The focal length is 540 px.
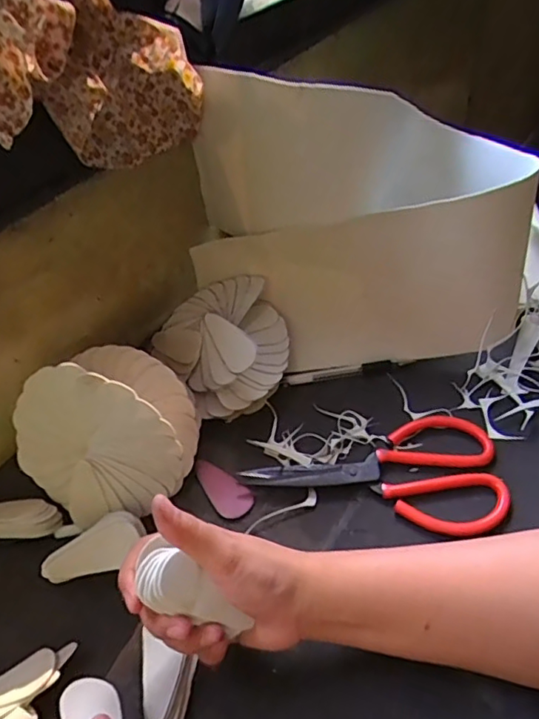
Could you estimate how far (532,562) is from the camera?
0.320m

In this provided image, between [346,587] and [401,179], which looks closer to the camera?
[346,587]

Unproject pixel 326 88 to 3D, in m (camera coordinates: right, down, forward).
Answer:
(0.049, -0.230, 0.459)

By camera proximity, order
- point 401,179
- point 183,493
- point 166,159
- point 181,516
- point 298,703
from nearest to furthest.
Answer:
point 181,516 → point 298,703 → point 183,493 → point 166,159 → point 401,179

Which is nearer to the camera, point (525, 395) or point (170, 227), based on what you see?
point (525, 395)

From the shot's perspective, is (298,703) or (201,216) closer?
(298,703)

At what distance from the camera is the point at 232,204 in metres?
0.554

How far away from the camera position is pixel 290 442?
0.470 metres

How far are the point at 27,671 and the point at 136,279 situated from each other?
0.347 meters

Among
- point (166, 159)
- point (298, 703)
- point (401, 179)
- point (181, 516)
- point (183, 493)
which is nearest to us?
point (181, 516)

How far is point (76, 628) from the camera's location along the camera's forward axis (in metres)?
0.380

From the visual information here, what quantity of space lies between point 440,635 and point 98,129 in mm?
456

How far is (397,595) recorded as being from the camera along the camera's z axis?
12.35 inches

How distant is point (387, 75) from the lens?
82.6 cm

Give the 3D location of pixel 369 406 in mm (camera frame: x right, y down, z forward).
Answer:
(91, 43, 491)

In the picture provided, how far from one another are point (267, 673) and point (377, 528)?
0.130m

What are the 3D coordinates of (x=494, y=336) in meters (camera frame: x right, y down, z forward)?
(0.210, -0.022, 0.499)

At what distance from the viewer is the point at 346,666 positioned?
0.349 m

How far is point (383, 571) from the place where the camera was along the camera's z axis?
32.2cm

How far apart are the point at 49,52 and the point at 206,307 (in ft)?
0.821

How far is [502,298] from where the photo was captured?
0.482 m

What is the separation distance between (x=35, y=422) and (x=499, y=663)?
0.358 meters

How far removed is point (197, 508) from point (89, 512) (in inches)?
3.33
